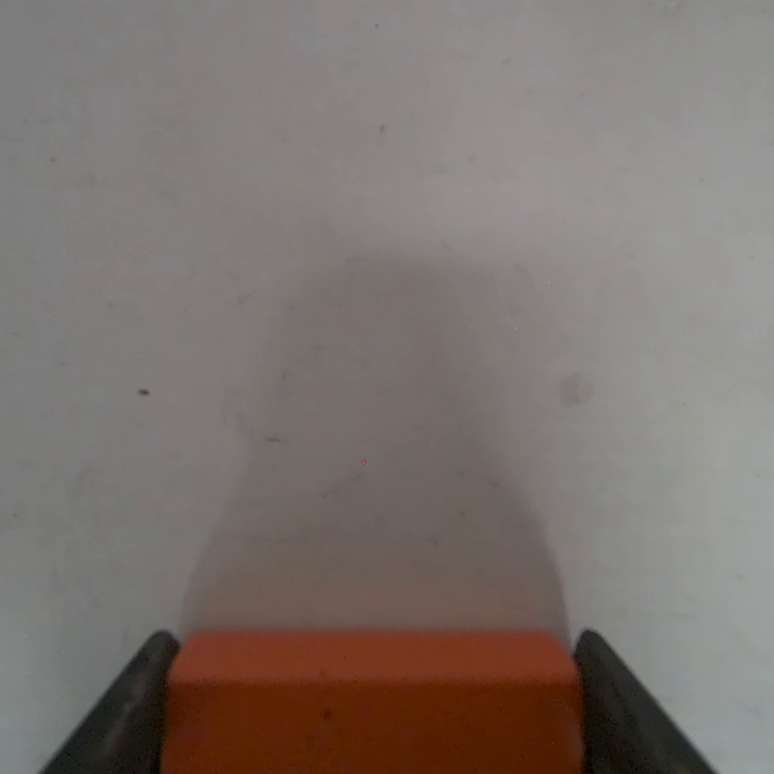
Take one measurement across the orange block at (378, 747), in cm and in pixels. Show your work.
Physical size: about 5.7 cm
Edges: (163, 747), (582, 747)
Size in pixels = 582 - 163 = 419 px
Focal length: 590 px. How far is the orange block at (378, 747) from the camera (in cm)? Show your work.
Distance = focal length * physical size / size in pixels = 590 * 5.7 / 419 = 8.0 cm
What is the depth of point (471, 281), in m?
0.099
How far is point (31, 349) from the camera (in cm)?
9.9
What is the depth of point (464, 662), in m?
0.084
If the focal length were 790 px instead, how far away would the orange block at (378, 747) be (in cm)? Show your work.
Distance = focal length * physical size / size in pixels = 790 * 5.7 / 419 = 10.7 cm
